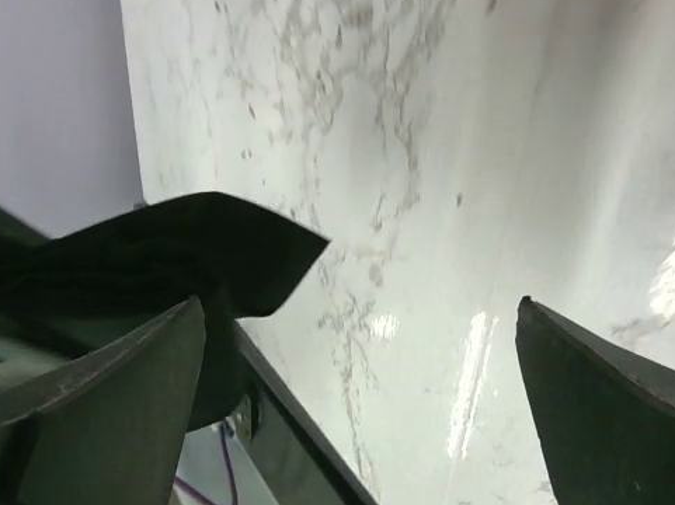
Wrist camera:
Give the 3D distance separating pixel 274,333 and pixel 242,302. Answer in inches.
~11.1 in
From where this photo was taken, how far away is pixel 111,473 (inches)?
Around 3.9 in.
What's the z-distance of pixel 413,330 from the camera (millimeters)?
It's roughly 290 mm from the lens.
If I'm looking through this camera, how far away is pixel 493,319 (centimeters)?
That's 23.6 cm.
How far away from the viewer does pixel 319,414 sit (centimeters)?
Looks like 41.9 cm.
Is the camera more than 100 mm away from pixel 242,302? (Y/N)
Y.
